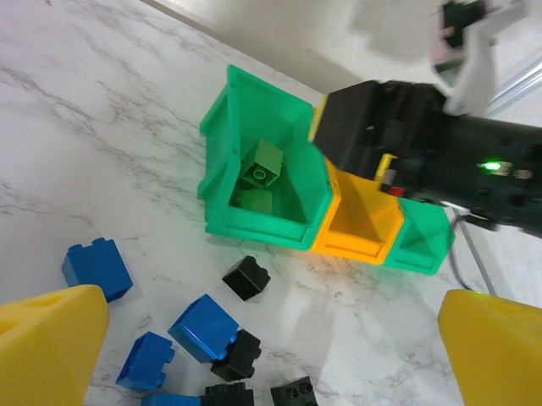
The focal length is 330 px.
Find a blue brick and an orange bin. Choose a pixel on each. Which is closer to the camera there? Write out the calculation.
Blue brick: at (96, 264), depth ≈ 23.0 cm
Orange bin: at (364, 220), depth ≈ 44.7 cm
Compare the depths: 23.0 < 44.7
Closer to the camera: blue brick
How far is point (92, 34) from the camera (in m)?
0.37
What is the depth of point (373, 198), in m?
0.45
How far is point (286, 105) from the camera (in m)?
0.40
